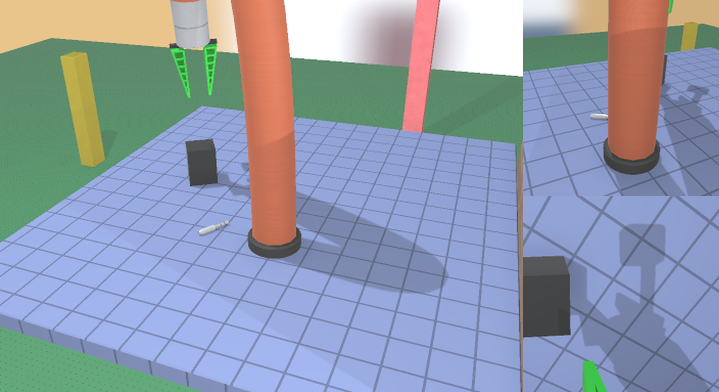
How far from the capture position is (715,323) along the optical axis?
0.349m

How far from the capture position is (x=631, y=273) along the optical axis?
0.961 ft

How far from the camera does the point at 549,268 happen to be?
0.689 feet

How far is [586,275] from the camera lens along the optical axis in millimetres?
279
